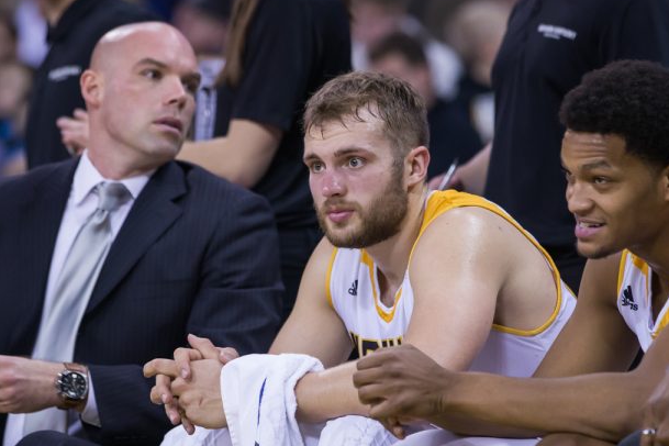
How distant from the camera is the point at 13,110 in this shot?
1672 centimetres

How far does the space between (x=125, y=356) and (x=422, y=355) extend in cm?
208

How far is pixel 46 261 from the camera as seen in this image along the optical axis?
8.50m

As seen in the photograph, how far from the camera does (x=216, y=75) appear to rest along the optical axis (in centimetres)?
976

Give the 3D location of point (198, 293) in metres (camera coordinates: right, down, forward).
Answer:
(-0.38, 0.20, 8.26)

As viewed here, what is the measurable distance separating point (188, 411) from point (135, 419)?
583mm

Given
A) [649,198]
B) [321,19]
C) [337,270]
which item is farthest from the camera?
[321,19]

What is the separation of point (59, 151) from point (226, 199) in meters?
1.65

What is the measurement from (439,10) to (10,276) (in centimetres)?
880

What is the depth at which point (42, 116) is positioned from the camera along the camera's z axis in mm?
10110

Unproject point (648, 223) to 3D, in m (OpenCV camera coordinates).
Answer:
(0.68, 0.00, 6.47)

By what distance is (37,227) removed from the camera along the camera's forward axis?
28.3 feet

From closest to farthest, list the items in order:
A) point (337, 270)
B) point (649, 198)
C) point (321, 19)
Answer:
point (649, 198) < point (337, 270) < point (321, 19)

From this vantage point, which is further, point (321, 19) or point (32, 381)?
point (321, 19)

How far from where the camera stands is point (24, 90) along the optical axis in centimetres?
1672

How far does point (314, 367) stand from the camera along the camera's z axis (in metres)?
7.10

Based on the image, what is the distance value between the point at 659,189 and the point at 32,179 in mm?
2848

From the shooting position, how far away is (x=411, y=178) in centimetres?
738

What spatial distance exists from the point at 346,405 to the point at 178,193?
181 centimetres

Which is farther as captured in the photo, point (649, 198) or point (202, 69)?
point (202, 69)

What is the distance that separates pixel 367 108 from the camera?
737 cm

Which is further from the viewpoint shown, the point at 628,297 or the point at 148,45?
the point at 148,45

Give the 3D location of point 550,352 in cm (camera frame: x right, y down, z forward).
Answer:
(50, 30, 692)
